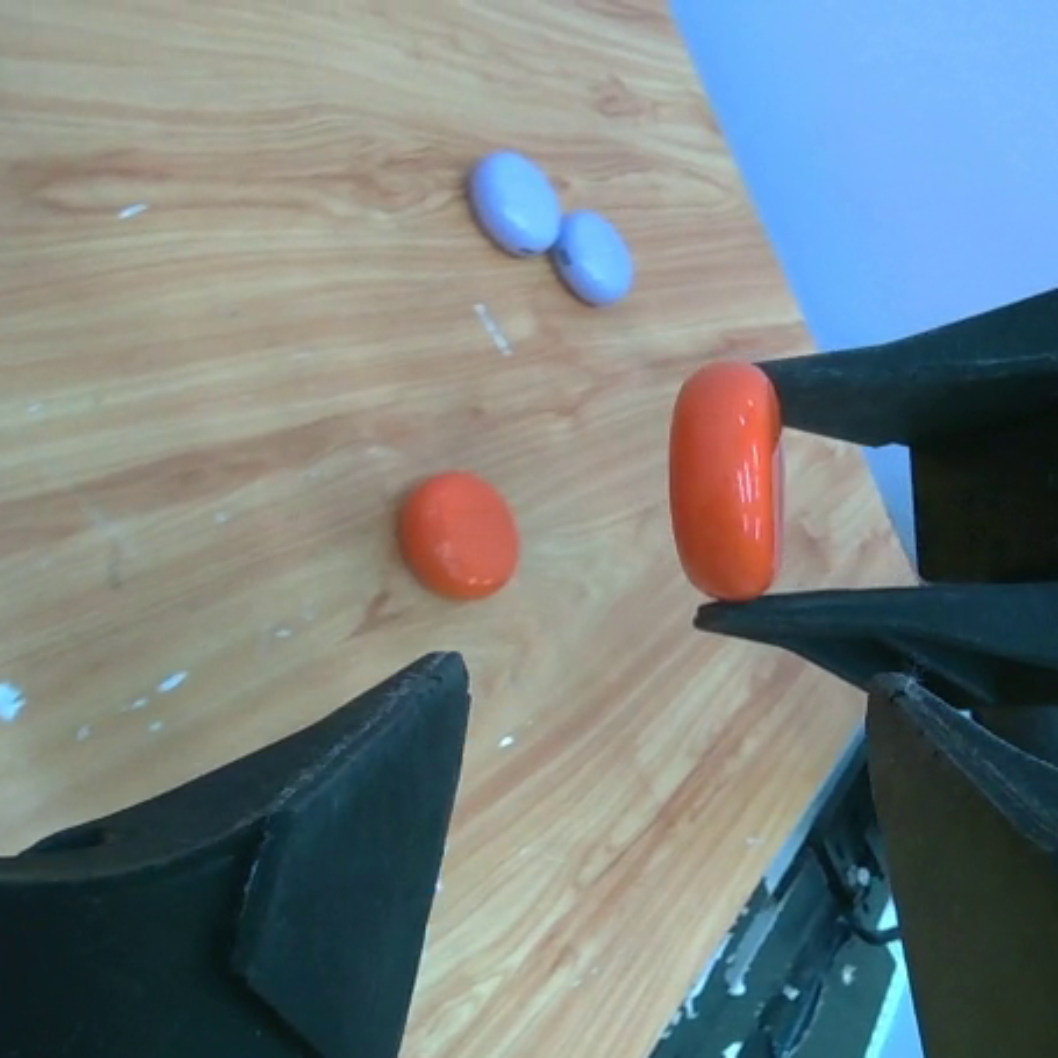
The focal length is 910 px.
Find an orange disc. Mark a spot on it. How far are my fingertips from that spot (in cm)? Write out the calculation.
Where the fingertips would meet: at (658, 679), depth ≈ 14.9 cm
Orange disc: at (454, 533), depth ≈ 32.9 cm
Ahead = object depth − fingertip depth = 32.9 − 14.9 = 18.0 cm
Right of the fingertips ≈ -7.5 cm
Down from the fingertips ≈ -3.0 cm
Straight-line distance = √(ahead² + right² + down²) = √(18.0² + (-7.5)² + (-3.0)²) = 19.7 cm
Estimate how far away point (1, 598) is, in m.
0.225
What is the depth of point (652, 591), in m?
0.450
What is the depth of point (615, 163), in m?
0.554
